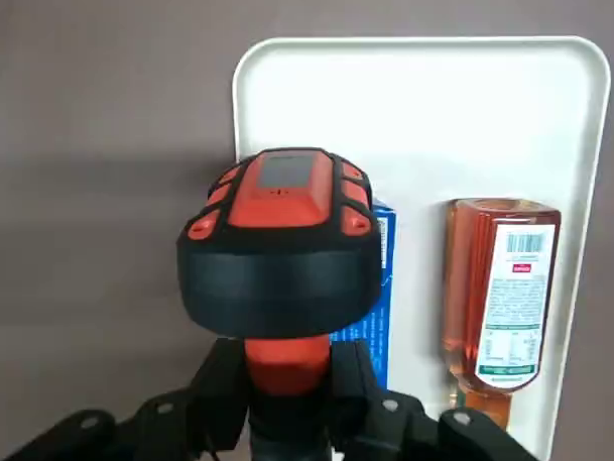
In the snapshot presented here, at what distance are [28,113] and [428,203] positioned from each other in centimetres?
30.6

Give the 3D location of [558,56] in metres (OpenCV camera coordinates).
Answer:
(0.178, -0.123, 0.272)

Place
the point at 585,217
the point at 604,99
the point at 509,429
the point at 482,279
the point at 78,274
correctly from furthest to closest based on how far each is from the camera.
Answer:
the point at 509,429
the point at 78,274
the point at 585,217
the point at 604,99
the point at 482,279

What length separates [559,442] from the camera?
347mm

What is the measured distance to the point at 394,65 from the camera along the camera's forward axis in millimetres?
276

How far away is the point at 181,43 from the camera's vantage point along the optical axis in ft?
0.908

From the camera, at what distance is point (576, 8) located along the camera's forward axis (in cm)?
26.6

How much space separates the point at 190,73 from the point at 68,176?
0.404ft

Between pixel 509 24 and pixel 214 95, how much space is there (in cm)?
21.4

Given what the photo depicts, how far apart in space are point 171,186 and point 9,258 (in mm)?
149

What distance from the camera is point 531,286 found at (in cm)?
25.0

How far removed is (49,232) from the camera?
0.311 m

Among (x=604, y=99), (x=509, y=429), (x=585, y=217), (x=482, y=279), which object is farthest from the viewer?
(x=509, y=429)

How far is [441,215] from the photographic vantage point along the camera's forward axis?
0.987 feet

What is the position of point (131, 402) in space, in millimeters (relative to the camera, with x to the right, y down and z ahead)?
(-156, 153, 345)

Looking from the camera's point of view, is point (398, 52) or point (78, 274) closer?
point (398, 52)

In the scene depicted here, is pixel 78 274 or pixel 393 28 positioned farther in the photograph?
pixel 78 274

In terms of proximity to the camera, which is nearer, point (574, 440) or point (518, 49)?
point (518, 49)

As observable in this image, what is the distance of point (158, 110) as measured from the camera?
0.288 meters

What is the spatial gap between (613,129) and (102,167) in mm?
385

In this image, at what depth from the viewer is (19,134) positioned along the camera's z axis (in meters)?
0.294

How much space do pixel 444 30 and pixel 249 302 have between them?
0.264m

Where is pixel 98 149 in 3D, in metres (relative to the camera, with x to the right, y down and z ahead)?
(-0.156, -0.061, 0.295)
